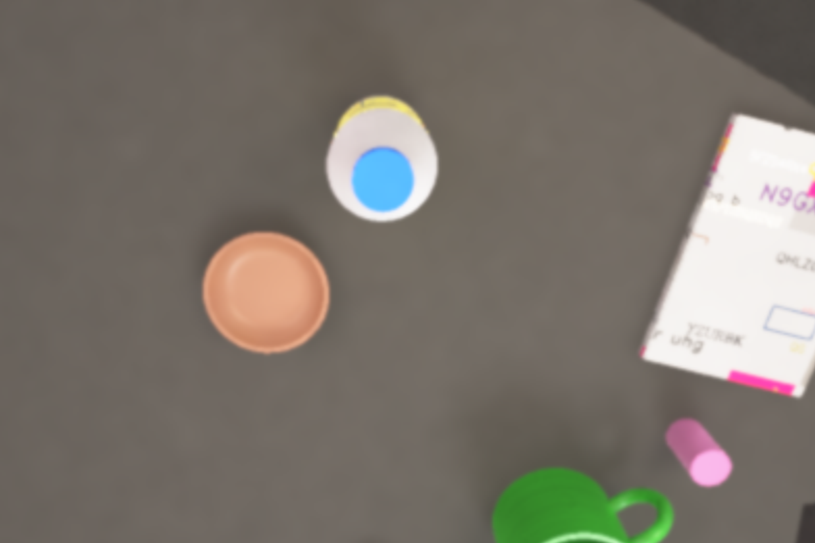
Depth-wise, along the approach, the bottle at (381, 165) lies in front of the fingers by 0.30 m.
